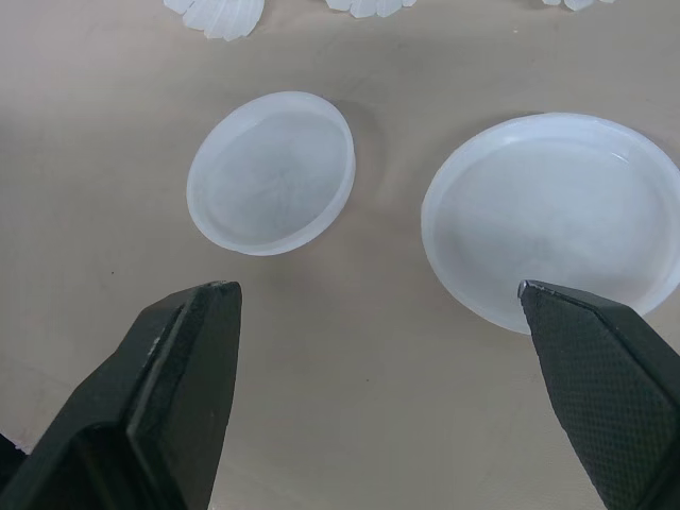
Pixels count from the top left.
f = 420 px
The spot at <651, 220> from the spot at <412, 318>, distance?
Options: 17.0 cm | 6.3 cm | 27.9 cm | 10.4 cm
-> 6.3 cm
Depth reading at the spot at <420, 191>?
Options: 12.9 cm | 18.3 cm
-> 12.9 cm
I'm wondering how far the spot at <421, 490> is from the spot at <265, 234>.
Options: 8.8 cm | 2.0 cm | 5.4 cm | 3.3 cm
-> 8.8 cm
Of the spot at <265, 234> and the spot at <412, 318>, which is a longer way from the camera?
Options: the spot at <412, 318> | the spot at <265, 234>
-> the spot at <265, 234>
